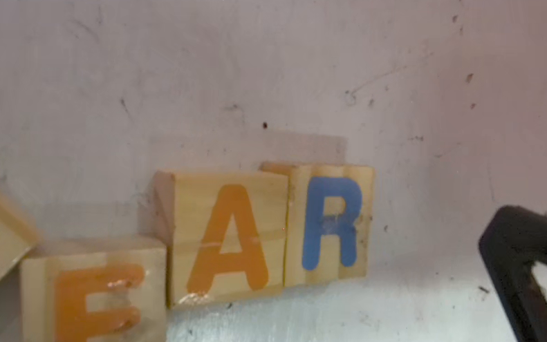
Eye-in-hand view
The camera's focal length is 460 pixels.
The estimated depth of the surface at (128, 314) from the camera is 0.10 m.
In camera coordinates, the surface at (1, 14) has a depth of 0.09 m.
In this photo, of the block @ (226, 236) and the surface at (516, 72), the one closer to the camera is the block @ (226, 236).
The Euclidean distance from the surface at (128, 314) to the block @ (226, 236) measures 0.03 m.
